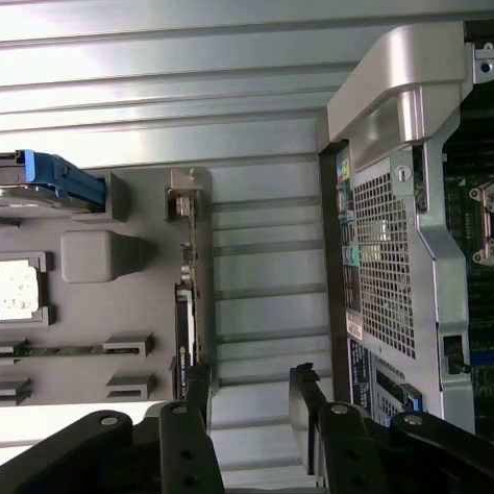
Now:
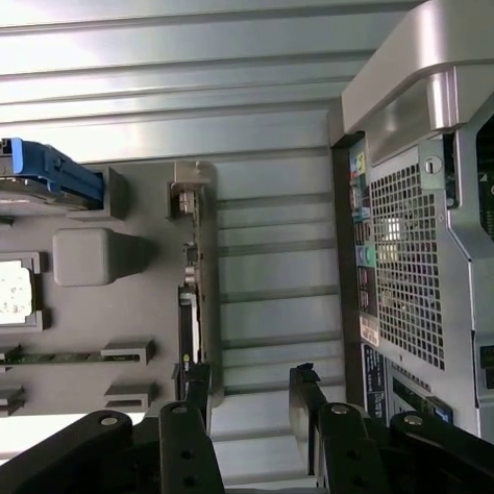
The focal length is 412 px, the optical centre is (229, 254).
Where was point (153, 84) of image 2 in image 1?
[153, 94]
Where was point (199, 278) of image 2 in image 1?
[194, 276]
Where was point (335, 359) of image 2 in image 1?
[323, 352]
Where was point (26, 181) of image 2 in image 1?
[37, 188]
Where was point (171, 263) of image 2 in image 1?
[168, 262]
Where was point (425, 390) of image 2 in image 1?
[400, 377]
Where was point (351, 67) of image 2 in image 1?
[338, 77]
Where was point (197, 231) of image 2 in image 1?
[193, 233]
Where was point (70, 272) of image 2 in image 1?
[76, 271]
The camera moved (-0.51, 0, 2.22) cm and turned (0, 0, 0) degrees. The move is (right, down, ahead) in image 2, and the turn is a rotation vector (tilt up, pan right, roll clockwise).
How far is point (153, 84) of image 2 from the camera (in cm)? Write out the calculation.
In image 1: (153, 94)
Lens distortion: small
Without the rotation = (153, 94) rotated by (0, 0, 0) degrees = (153, 94)
Shift in y = 94 - 84 = 10 px
Pixels from centre = 94 - 254 = -160 px
Depth = (focal length * move down - pixels from centre * move ahead) / shift = (412 * 0 - (-160) * 2.22) / 10 = (0 - (-355.2)) / 10 = 355.2 / 10 = 35.5 cm
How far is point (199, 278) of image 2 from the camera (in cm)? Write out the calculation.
In image 1: (194, 276)
Lens distortion: small
Without the rotation = (194, 276) rotated by (0, 0, 0) degrees = (194, 276)
Shift in x = 194 - 199 = -5 px, too small to triangulate
Depth ~ 26.8 cm
